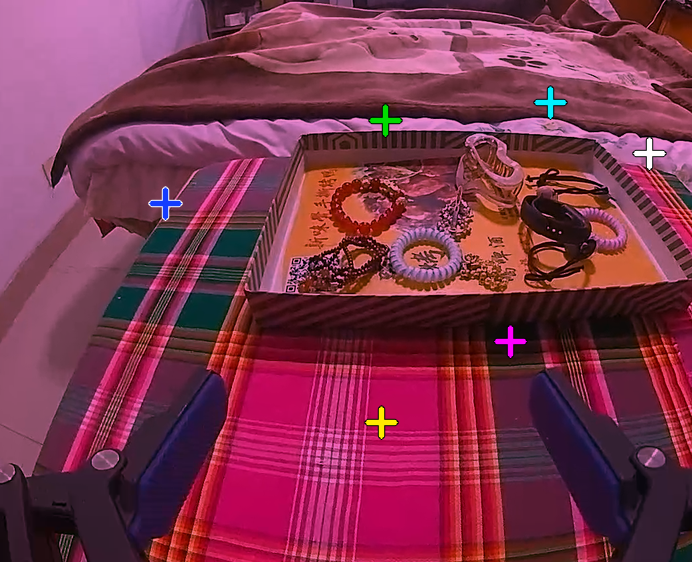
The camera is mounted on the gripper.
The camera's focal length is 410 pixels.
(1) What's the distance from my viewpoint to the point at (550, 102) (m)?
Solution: Roughly 0.688 meters from the viewpoint.
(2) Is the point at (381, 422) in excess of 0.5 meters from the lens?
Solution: no
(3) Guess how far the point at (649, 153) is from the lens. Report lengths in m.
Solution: 0.539 meters, roughly.
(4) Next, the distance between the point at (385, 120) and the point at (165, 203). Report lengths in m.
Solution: About 0.400 meters apart.
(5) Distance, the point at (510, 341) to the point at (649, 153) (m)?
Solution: I get 0.573 meters.
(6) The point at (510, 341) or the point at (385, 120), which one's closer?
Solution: The point at (510, 341) is closer.
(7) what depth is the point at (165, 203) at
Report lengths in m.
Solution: Depth: 0.656 meters.
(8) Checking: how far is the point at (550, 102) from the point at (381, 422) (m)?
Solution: Looks like 0.751 meters.
